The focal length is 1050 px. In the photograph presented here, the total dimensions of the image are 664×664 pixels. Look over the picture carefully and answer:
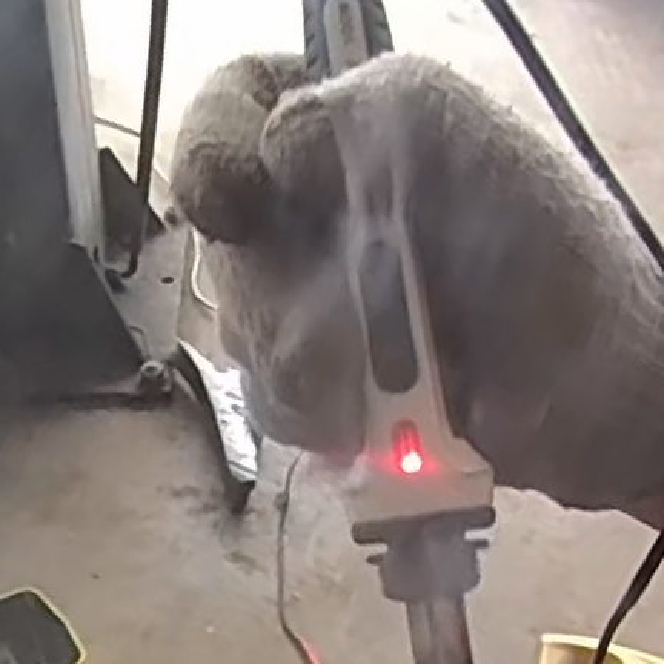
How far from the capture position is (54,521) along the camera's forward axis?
1.15m

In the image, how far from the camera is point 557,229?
0.21 metres

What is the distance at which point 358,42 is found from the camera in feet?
0.74

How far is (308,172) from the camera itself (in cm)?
20.5

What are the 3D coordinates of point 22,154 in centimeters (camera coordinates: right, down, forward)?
(-38.3, -21.8, 130.8)

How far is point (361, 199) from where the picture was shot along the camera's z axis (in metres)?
0.21

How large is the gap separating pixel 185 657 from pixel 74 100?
708 mm

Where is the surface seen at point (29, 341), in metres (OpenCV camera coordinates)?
(-0.384, 0.013, 1.326)

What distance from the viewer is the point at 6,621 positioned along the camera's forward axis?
944mm

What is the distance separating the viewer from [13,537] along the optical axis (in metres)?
1.12

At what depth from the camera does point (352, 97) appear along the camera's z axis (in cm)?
20.1

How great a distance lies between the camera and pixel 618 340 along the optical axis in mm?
229

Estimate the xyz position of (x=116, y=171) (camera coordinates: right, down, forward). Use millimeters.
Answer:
(-316, -232, 1550)
